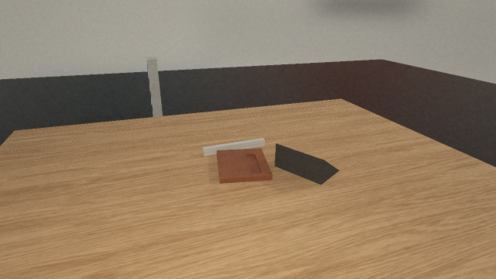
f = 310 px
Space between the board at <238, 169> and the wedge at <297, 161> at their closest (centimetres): 1.6
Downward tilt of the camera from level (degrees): 23
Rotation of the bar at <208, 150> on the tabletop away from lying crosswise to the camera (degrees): 22
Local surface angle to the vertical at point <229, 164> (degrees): 90
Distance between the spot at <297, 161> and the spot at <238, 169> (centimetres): 11.0
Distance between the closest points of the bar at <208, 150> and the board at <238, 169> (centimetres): 0.5
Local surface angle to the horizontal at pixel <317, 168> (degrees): 90
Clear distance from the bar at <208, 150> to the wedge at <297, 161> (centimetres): 7.3
